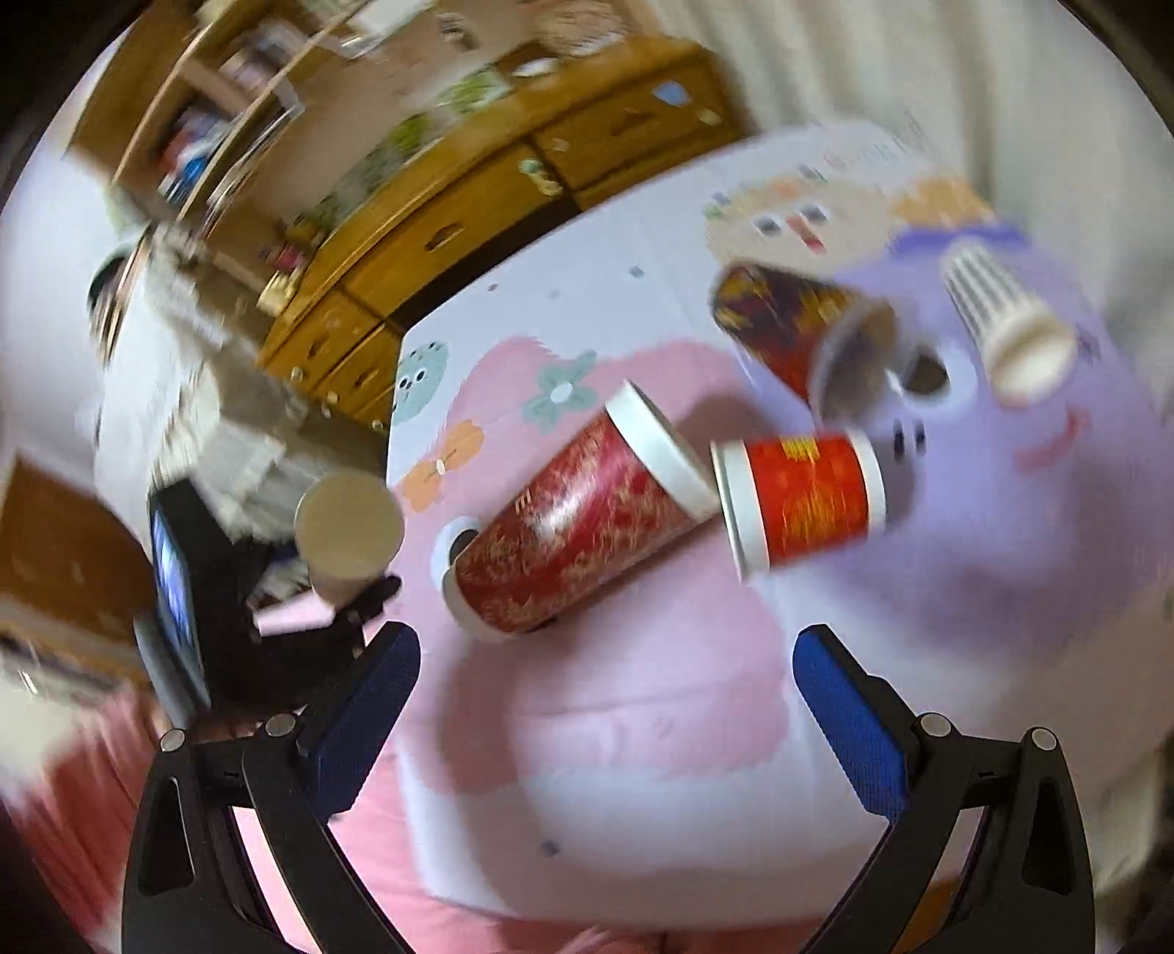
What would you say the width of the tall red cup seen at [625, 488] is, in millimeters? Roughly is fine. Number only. 71
